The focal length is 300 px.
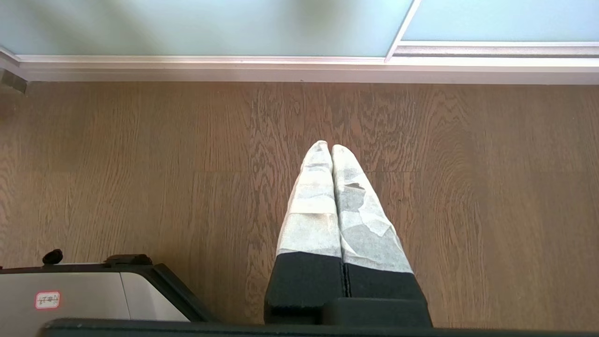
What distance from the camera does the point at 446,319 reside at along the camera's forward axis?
63.4 centimetres

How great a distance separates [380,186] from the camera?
0.686 m

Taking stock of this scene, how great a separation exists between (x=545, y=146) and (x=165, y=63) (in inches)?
35.38

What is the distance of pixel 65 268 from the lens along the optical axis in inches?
16.29

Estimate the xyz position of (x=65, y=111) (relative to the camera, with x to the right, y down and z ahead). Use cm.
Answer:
(-56.5, -14.0, 71.9)

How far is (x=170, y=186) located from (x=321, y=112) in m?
0.390

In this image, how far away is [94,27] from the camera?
567 mm

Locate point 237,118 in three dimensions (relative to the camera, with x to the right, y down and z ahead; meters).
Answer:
(-0.151, -0.123, 0.720)

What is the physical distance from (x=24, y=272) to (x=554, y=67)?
1.059 meters

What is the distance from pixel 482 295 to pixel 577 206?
1.011 feet

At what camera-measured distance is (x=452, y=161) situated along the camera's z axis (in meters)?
0.695

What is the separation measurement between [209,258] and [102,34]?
49.9cm

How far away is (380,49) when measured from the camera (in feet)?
2.072

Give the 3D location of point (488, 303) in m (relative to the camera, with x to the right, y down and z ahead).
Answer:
(0.403, 0.287, 0.642)

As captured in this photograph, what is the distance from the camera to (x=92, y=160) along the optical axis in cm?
69.7

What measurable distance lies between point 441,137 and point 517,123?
191 mm

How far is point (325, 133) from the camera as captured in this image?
0.712m

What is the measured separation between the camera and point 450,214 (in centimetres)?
67.3
